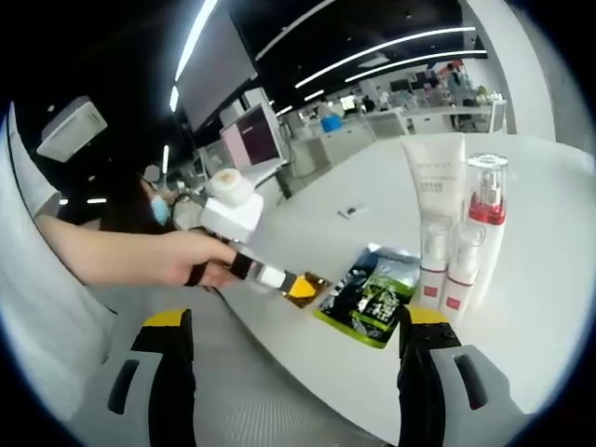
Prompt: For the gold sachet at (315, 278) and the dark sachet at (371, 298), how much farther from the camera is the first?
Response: The gold sachet at (315, 278) sits 0.08 metres further back.

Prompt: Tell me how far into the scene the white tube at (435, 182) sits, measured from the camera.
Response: I'd estimate 0.14 metres.

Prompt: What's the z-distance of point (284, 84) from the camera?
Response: Looks like 3.75 metres.

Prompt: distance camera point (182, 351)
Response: It's roughly 0.06 metres from the lens.

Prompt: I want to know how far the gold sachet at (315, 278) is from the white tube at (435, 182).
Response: I get 0.24 metres.

